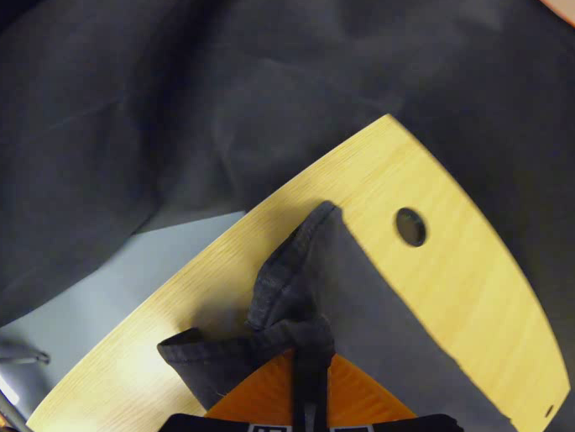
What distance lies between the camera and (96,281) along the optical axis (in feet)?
2.739

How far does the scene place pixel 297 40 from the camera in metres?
0.418

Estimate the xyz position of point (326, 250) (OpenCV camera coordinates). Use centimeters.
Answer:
(4.2, 4.3, 28.9)

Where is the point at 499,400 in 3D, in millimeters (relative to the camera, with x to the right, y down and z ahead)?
(370, 366, 249)

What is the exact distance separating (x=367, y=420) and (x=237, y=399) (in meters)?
0.052

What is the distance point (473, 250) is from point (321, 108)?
1.458ft

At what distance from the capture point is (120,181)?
0.555 meters

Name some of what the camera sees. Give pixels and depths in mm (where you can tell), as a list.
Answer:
- bunched cuff hem (278, 332)
- light wooden table (472, 299): 318 mm

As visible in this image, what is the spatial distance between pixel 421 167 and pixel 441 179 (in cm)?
4.4

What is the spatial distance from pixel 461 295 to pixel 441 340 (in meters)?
0.086

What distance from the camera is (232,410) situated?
0.244ft

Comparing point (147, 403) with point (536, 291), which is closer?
point (147, 403)

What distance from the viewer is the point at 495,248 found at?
37.5 centimetres

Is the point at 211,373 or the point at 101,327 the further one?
the point at 101,327

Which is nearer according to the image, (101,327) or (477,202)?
(477,202)

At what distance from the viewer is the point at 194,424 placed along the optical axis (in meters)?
0.059

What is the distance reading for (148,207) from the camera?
2.460 ft

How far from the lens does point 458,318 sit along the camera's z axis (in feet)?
0.985
